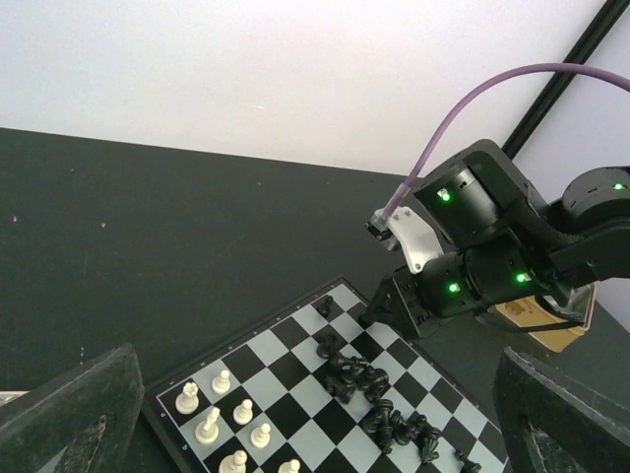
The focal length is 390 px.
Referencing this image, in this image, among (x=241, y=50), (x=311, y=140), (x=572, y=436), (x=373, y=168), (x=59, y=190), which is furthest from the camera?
(x=373, y=168)

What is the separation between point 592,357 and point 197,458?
1.967 feet

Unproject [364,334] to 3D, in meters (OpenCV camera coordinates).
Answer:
(0.055, 0.109, 0.444)

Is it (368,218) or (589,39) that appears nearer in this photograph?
(368,218)

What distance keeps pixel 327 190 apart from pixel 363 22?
0.918 ft

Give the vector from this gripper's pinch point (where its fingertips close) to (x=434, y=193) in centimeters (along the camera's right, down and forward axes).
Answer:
(8.8, -6.8, 19.4)

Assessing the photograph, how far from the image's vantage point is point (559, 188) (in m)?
0.848

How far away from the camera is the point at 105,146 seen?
567 millimetres

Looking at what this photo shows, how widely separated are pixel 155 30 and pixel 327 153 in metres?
0.374

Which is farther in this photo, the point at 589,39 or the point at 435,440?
the point at 589,39

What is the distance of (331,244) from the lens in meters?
0.575

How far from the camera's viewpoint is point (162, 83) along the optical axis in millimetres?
584

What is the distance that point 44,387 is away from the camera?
0.068 meters

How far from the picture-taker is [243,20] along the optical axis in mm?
561

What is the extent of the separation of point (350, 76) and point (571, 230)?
52.6 cm

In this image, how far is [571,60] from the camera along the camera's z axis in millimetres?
809

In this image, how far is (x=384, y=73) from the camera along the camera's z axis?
2.299ft

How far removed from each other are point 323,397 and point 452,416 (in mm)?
144

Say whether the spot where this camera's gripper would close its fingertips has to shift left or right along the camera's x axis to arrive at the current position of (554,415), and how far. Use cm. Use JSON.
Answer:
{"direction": "right", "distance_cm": 4.4}

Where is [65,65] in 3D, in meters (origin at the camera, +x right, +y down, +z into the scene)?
(-0.346, -0.239, 0.525)

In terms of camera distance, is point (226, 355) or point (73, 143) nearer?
point (226, 355)

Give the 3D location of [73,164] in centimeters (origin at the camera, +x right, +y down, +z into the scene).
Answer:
(-32.8, -10.1, 51.4)

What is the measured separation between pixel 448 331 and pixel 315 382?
23.2 cm

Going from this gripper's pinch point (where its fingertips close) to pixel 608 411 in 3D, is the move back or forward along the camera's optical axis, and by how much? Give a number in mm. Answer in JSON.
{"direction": "back", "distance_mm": 29}

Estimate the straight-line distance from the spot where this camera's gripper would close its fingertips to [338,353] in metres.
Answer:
0.323

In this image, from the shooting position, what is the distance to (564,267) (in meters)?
0.255

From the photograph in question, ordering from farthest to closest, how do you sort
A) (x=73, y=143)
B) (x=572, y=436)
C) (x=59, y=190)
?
(x=73, y=143), (x=59, y=190), (x=572, y=436)
